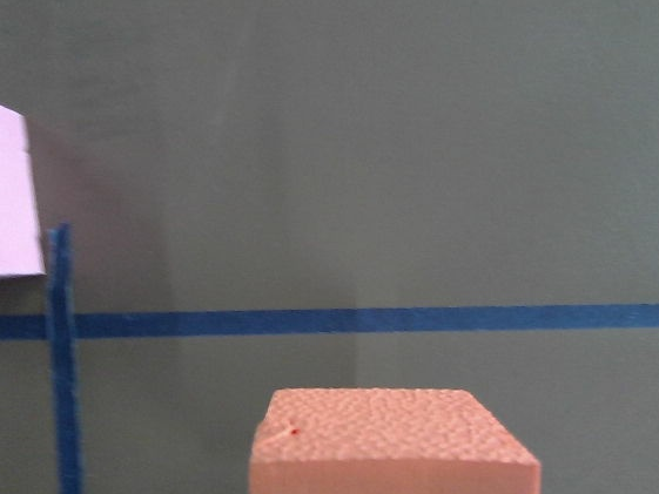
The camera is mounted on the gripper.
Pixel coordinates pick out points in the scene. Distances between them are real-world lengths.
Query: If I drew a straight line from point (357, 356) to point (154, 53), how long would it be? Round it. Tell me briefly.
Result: Around 15 cm.
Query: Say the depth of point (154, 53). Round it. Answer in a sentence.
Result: It's roughly 22 cm from the lens.
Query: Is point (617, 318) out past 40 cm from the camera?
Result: no
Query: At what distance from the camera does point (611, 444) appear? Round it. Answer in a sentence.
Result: I'd estimate 22 cm.
